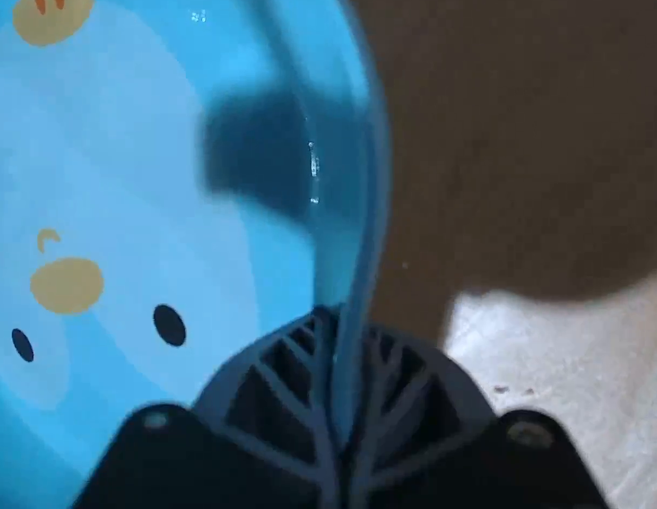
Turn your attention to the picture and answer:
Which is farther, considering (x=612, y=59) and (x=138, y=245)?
(x=138, y=245)

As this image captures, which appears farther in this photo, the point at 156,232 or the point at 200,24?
the point at 156,232

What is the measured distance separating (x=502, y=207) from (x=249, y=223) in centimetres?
6.2

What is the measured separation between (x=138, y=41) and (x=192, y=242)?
0.172 feet

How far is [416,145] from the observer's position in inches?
5.03

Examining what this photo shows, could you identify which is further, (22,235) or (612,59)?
(22,235)

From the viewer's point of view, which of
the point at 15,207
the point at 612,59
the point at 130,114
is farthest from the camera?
the point at 15,207

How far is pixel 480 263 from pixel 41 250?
0.13 meters

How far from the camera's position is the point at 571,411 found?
0.14 m

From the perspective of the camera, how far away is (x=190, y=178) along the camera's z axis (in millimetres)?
131

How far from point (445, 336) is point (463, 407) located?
0.07 metres

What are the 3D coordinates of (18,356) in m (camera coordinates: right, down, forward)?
(-0.105, 0.036, 0.177)

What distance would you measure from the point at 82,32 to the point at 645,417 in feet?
0.58

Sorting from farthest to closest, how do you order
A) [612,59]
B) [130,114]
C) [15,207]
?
[15,207] > [130,114] > [612,59]

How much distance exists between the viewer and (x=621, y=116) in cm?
11.3

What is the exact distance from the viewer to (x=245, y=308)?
13.9 centimetres

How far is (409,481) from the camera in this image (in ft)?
0.22

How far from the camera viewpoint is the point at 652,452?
13.8 centimetres

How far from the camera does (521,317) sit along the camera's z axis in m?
0.14

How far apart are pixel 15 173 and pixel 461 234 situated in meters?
0.13

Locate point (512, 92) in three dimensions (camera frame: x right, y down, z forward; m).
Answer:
(0.043, -0.037, 0.117)

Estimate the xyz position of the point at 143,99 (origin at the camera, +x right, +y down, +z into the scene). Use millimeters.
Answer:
(-47, -38, 127)

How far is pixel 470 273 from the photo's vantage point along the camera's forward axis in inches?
5.31
